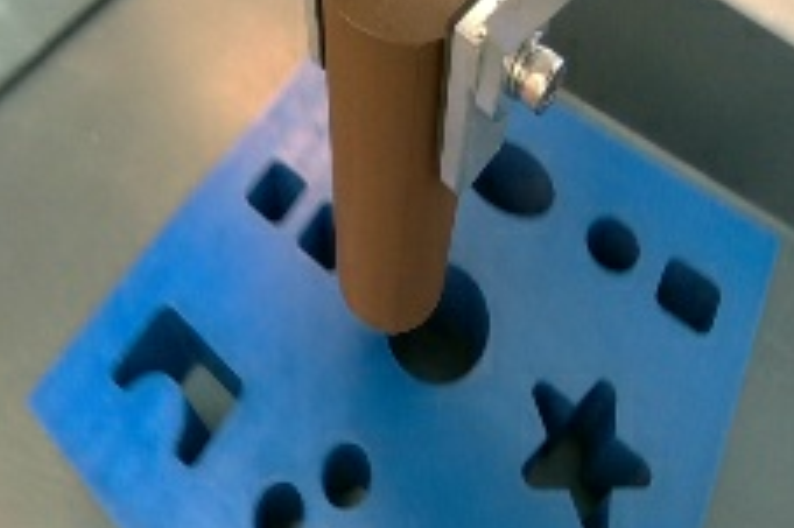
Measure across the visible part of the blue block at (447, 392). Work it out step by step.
Real size ≈ 24.5 cm
Edges: (110, 300), (714, 466)
Size in the image = √((714 − 110)² + (466 − 300)²) = 626 px
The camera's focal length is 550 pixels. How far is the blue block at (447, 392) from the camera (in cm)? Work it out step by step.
Depth = focal length × real size ÷ size in the image = 550 × 24.5 ÷ 626 = 21.5 cm
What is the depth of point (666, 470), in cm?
19.7
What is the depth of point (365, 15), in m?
0.119
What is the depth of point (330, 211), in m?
0.260
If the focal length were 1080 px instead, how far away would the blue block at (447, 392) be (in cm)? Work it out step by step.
Depth = focal length × real size ÷ size in the image = 1080 × 24.5 ÷ 626 = 42.3 cm
